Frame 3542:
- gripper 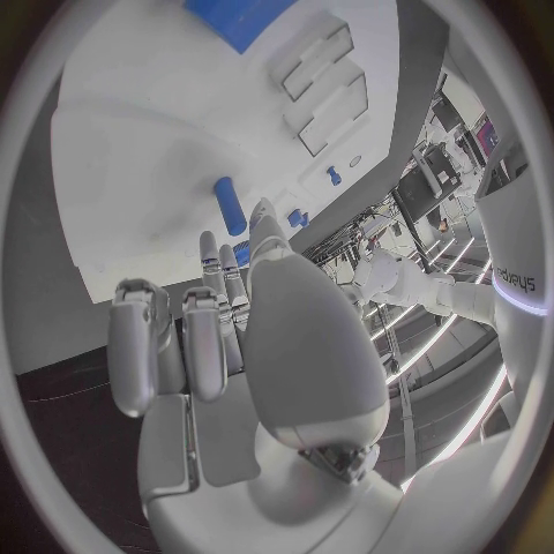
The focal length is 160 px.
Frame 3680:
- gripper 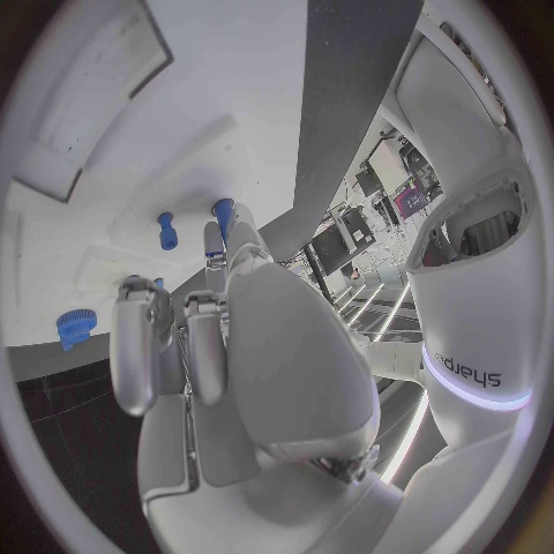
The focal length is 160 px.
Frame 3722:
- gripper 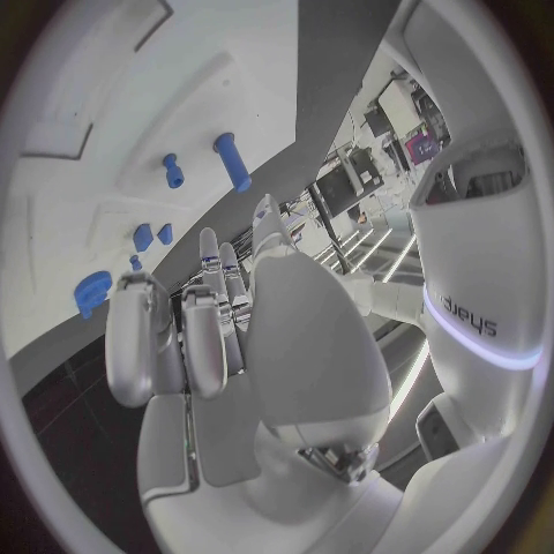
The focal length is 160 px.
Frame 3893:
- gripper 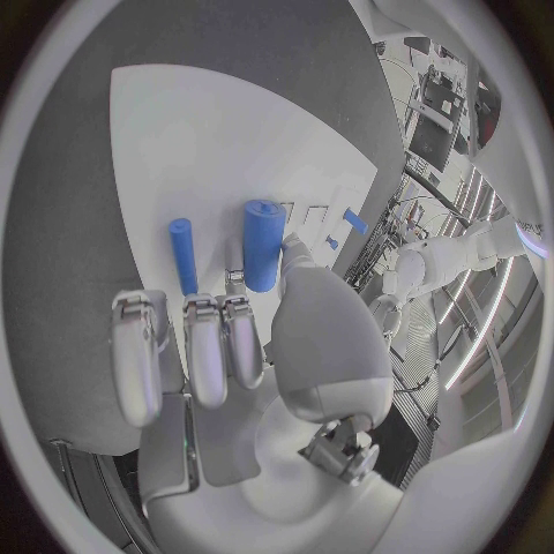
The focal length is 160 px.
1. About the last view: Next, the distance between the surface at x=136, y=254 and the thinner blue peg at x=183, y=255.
3.4 cm.
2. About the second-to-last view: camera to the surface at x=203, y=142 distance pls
10.7 cm.
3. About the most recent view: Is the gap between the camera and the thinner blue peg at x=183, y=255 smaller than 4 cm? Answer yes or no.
No.
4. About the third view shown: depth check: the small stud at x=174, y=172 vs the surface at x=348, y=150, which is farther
The surface at x=348, y=150.
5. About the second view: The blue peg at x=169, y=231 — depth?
9.7 cm.
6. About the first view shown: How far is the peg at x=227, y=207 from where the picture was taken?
11.2 cm.
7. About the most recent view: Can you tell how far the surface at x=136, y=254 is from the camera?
8.0 cm.
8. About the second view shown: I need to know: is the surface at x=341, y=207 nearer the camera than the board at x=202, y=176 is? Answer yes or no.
No.
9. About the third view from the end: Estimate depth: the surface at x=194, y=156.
7.8 cm.
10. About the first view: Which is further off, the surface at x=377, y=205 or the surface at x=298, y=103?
The surface at x=377, y=205.
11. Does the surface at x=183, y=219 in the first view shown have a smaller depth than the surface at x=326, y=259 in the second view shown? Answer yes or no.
Yes.
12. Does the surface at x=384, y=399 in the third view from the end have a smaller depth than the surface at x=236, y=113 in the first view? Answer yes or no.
No.
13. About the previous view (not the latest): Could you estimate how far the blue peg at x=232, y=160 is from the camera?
11.4 cm.
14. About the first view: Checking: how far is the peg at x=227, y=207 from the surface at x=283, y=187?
9.9 cm.
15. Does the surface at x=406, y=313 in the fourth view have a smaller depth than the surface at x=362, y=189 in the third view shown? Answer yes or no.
Yes.
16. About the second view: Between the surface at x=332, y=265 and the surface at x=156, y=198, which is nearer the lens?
The surface at x=156, y=198.
